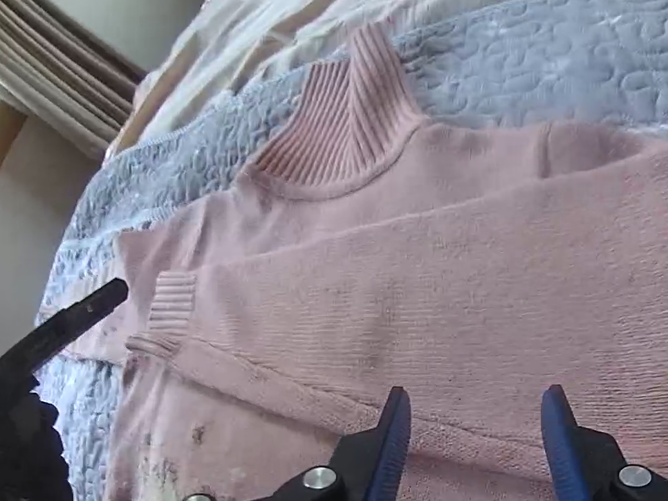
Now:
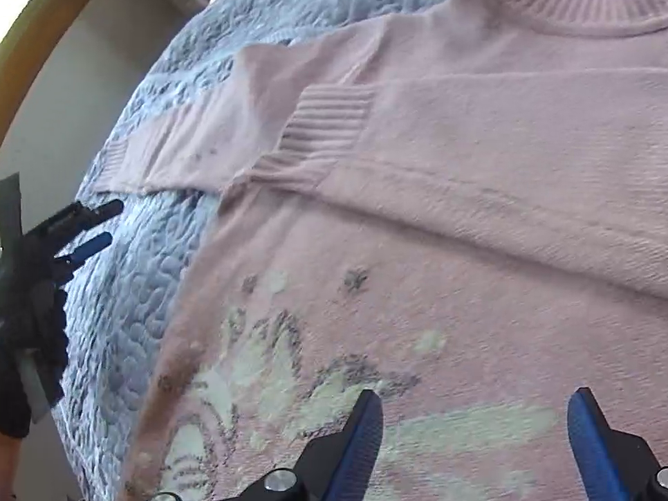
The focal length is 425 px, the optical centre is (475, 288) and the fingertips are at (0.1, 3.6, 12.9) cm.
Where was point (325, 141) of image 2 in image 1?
[173, 322]
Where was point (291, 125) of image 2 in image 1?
[153, 309]
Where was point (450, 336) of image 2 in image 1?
[247, 470]
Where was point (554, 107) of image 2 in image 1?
[297, 280]
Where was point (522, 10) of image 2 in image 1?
[284, 182]
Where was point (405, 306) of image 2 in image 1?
[224, 451]
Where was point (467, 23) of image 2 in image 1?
[250, 202]
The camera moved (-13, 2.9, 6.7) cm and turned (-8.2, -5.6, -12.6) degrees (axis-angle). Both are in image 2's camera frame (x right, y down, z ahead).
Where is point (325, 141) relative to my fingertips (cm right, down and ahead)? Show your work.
In image 1: (173, 322)
Lens distortion: too large to triangulate
Depth ~ 26.4 cm
Right of the camera ~ -10.1 cm
Down from the camera ~ -10.0 cm
Offset = (right, down, depth) - fingertips = (-10.1, -10.0, 26.4) - (0.1, 3.6, 12.9) = (-10.2, -13.6, 13.5) cm
Between the fingers? no
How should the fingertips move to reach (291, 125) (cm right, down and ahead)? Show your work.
In image 1: (153, 309)
Lens distortion: too large to triangulate
Depth ~ 27.9 cm
Right of the camera ~ -13.7 cm
Down from the camera ~ -12.1 cm
Offset = (right, down, depth) - fingertips = (-13.7, -12.1, 27.9) - (0.1, 3.6, 12.9) = (-13.8, -15.7, 15.0) cm
Between the fingers? no
